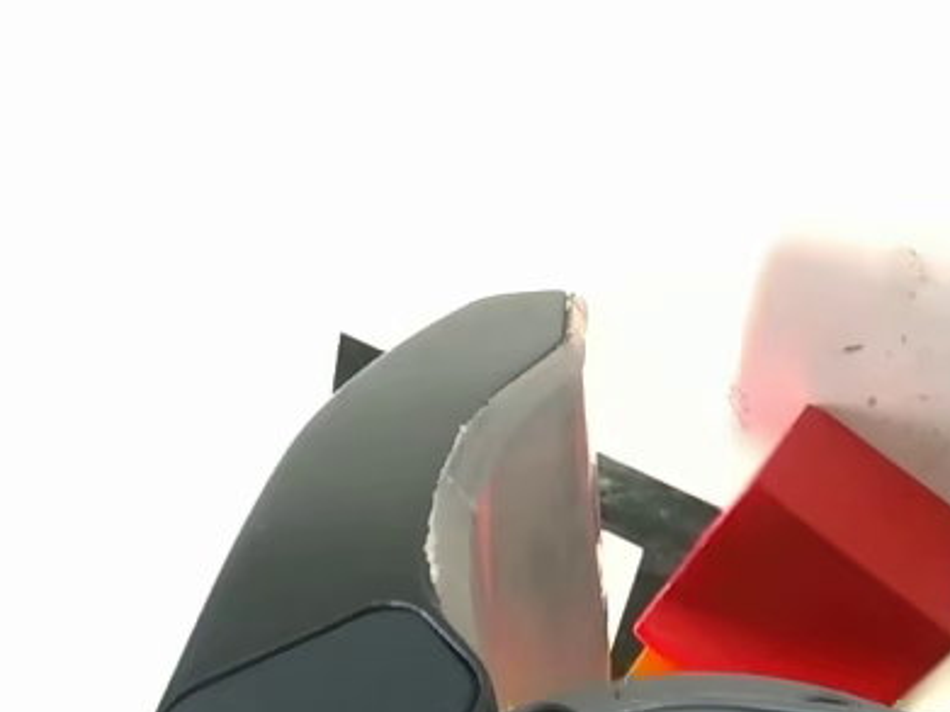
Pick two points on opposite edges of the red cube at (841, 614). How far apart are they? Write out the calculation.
True span ≈ 4.0 cm
Edges: (715, 520), (923, 676)
Apparent span = √((923 − 715)² + (676 − 520)²) = 260 px
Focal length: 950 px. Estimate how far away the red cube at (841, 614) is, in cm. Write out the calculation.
Distance from the camera = focal length × true span ÷ apparent span = 950 × 4.0 ÷ 260 = 14.6 cm
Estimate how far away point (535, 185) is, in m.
0.197
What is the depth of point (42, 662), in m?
0.351
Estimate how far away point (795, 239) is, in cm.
17.6
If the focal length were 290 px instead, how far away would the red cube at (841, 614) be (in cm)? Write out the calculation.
Distance from the camera = focal length × true span ÷ apparent span = 290 × 4.0 ÷ 260 = 4.5 cm
